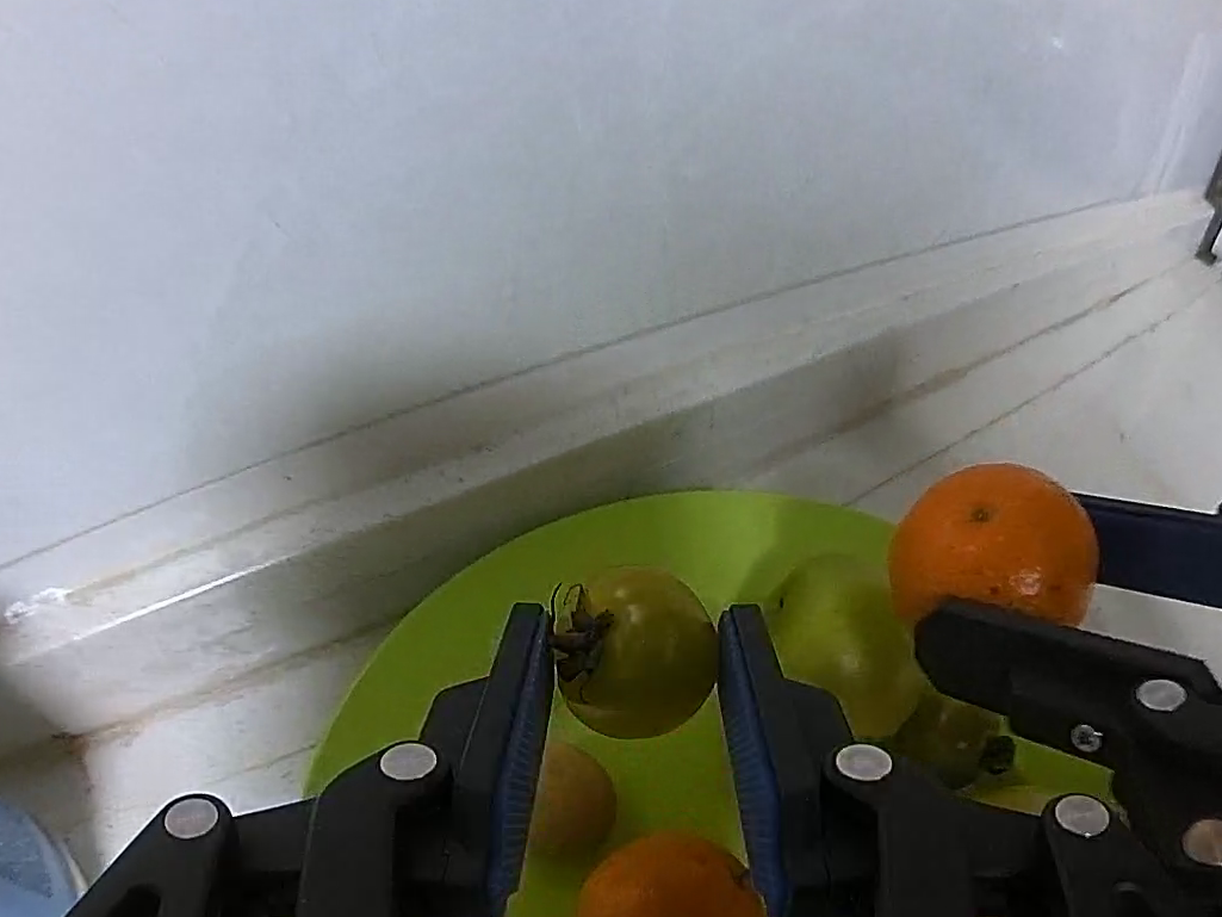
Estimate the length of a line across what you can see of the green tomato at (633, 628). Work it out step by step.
Actual span ≈ 2.8 cm
Opposite edges: (628, 568), (643, 738)
Span in the image = √((643 − 628)² + (738 − 568)²) = 171 px
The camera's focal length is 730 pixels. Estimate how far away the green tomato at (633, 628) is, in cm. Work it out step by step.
Distance from the camera = focal length × actual span ÷ span in the image = 730 × 2.8 ÷ 171 = 12.0 cm
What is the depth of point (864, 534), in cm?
21.4
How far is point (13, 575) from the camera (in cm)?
13.5
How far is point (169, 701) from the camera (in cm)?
17.4
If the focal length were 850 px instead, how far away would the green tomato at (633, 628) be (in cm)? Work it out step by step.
Distance from the camera = focal length × actual span ÷ span in the image = 850 × 2.8 ÷ 171 = 13.9 cm
